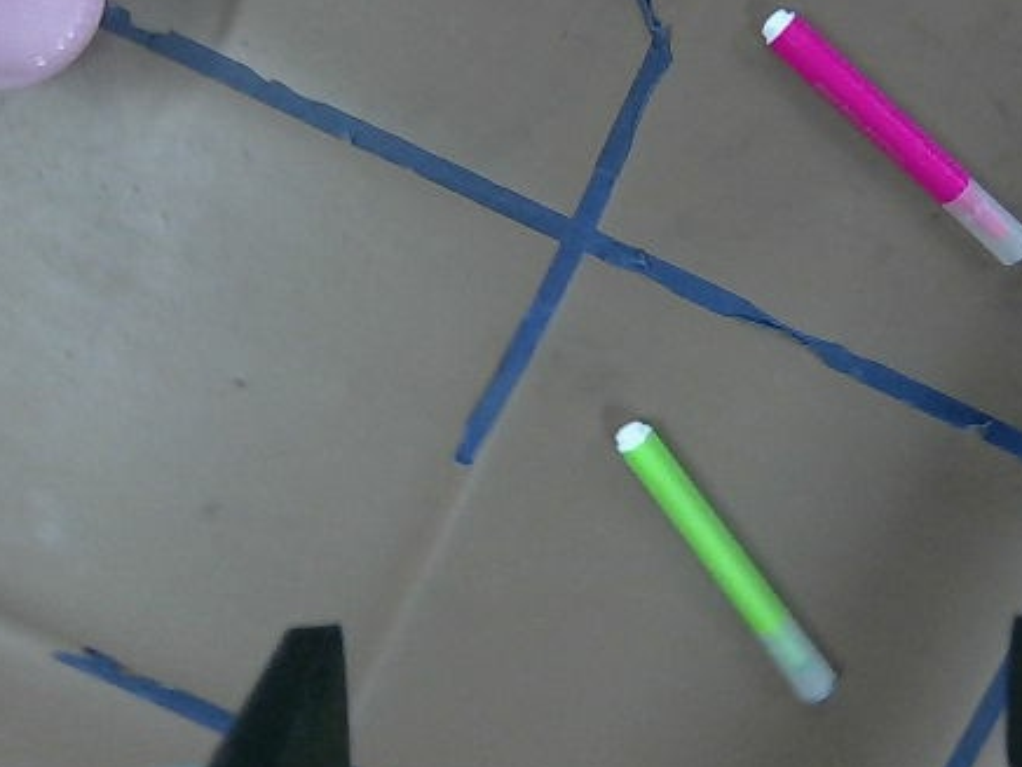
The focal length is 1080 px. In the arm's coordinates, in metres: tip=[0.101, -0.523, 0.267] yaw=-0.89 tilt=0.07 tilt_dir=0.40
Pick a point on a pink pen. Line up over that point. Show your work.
Pink pen: pixel (791, 34)
Going straight down, the gripper lands at: (611, 383)
Error right in the image ≈ 0.068 m
Error up in the image ≈ 0.134 m
Image right, in the arm's axes = (cos(yaw), sin(yaw)) = (cos(-0.89), sin(-0.89)) = (0.629, -0.777)
Image up, in the arm's axes = (-sin(yaw), cos(yaw)) = (0.777, 0.629)
Move = error right × image right + error up × image up = 0.068 × (0.629, -0.777) + 0.134 × (0.777, 0.629) = (0.147, 0.031) m
Goal = tip + move = (0.101, -0.523) + (0.147, 0.031) = (0.248, -0.492) m
Length of the move = √(0.147² + 0.031²) = 0.150 m
Lined up already (within 0.02 m)? 0.150 ≥ 0.02, so no
